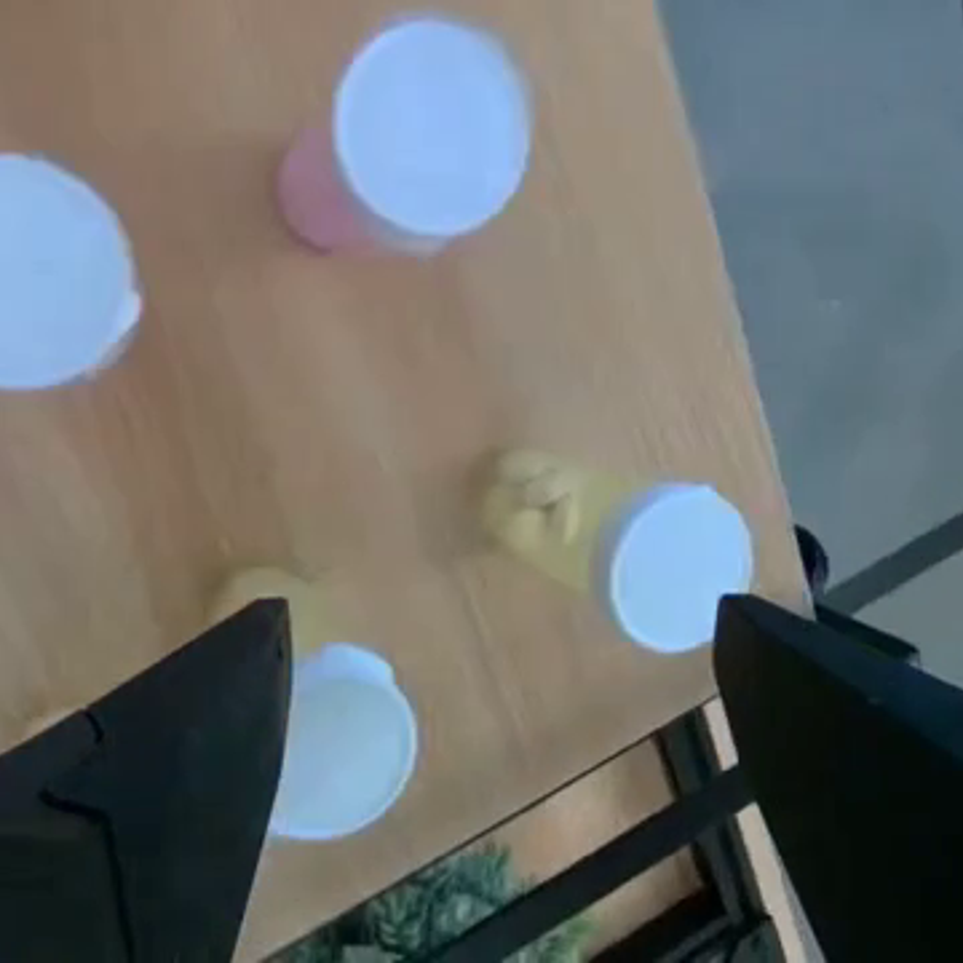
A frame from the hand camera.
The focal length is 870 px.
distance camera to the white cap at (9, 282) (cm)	9.8
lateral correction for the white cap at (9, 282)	left
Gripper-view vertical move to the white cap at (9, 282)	up
